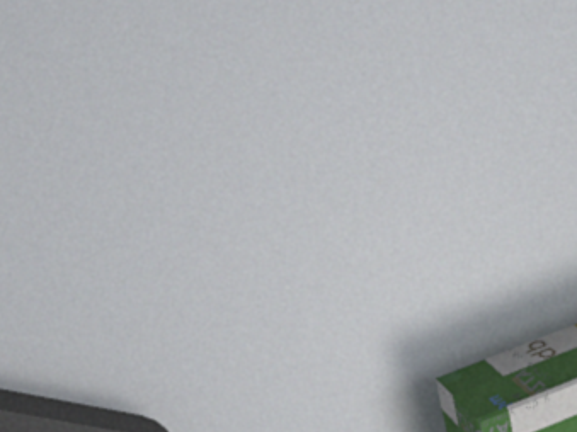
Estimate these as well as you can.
real distance the surface at column 562, row 89 to the surface at column 504, row 286 - 5.1cm.
depth of the surface at column 314, row 213 - 23.8cm.
Distance (the surface at column 314, row 213, the surface at column 215, row 194) - 2.4cm.
the surface at column 302, row 373–the surface at column 38, row 67 distance - 9.7cm.
the surface at column 504, row 286 camera range - 26.0cm.
distance from camera to the surface at column 38, row 67 - 21.0cm.
distance from camera to the surface at column 562, row 89 - 24.8cm.
viewer distance to the surface at column 215, row 194 - 23.0cm.
